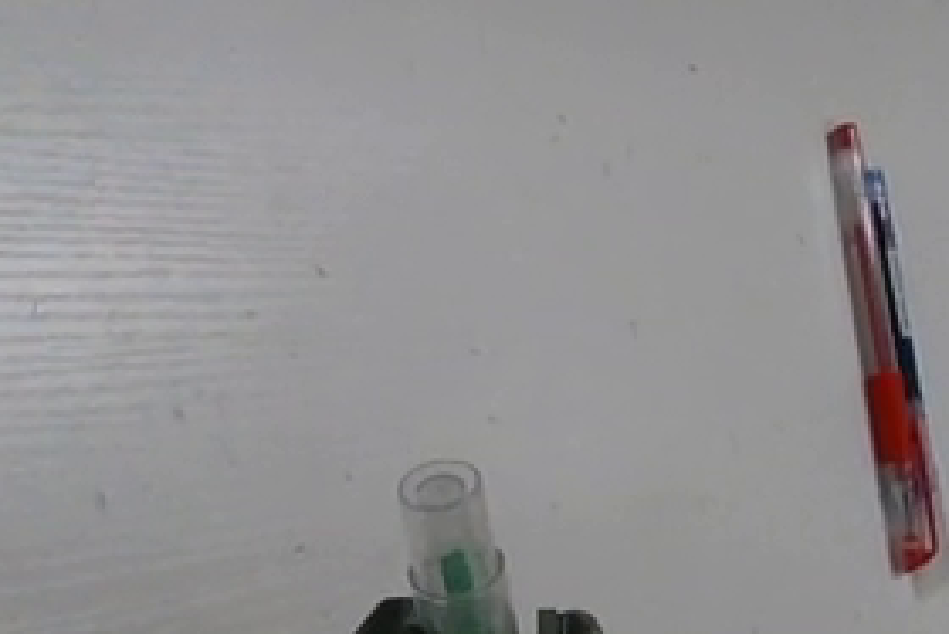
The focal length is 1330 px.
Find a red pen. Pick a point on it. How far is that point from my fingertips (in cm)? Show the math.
Where the fingertips would meet: pixel (486, 631), depth ≈ 14.9 cm
Red pen: pixel (893, 425), depth ≈ 43.0 cm
Ahead = object depth - fingertip depth = 43.0 - 14.9 = 28.1 cm
Right of the fingertips ≈ 12.1 cm
Down from the fingertips ≈ -3.6 cm
Total distance = sqrt(ahead^2 + right^2 + down^2) = sqrt(28.1^2 + 12.1^2 + (-3.6)^2) = 30.8 cm
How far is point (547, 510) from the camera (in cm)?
33.5
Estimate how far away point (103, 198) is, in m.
0.27
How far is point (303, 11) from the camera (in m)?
0.31
